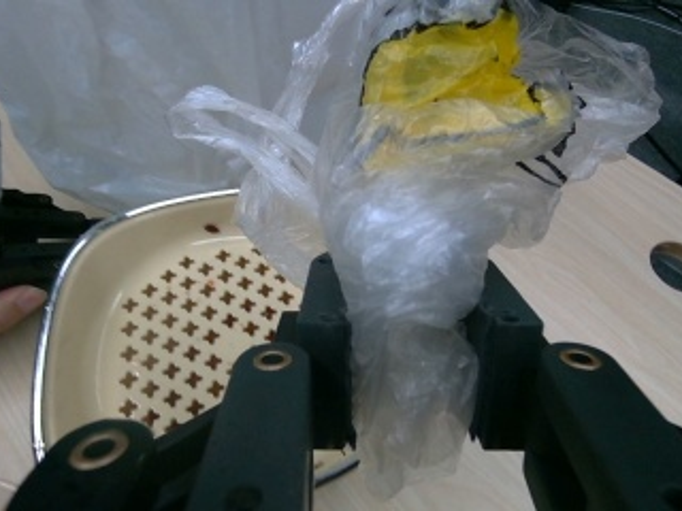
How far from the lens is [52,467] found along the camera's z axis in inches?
2.15

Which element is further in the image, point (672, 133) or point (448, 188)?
point (672, 133)

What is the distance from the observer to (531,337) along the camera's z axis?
7.4cm

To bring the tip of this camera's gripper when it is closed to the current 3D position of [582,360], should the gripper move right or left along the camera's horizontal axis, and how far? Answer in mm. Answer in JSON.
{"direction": "right", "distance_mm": 25}

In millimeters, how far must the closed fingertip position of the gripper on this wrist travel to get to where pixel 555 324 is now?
270

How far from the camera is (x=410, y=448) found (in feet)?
0.28

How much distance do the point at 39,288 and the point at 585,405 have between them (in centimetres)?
31.5

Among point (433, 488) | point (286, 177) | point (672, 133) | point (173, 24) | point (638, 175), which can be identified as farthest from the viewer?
point (672, 133)

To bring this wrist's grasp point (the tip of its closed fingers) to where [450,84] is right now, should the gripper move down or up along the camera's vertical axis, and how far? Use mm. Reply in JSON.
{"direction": "up", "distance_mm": 39}

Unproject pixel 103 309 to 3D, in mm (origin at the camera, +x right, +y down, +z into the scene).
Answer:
(-115, 26, 229)

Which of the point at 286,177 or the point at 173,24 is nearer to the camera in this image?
the point at 286,177

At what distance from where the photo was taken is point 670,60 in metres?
1.51

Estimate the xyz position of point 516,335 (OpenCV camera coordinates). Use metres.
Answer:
(0.029, 0.013, 0.074)

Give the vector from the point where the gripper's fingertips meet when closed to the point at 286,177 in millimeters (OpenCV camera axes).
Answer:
(-27, -27, 8)

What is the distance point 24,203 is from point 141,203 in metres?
0.09

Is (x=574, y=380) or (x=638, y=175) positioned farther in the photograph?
(x=638, y=175)

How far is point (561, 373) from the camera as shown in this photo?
6.6 cm

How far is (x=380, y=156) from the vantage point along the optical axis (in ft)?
0.28

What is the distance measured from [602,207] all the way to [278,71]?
12.46 inches

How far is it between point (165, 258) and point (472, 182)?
0.20m

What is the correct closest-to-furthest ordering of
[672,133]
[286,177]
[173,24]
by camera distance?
[286,177]
[173,24]
[672,133]

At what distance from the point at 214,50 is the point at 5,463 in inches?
10.72

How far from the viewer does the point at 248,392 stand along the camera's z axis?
0.06 meters

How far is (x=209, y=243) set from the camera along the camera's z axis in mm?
253

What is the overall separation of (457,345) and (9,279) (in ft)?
0.93

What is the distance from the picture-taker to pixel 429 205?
0.08m

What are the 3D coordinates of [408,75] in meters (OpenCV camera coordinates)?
(0.013, -0.034, 0.087)
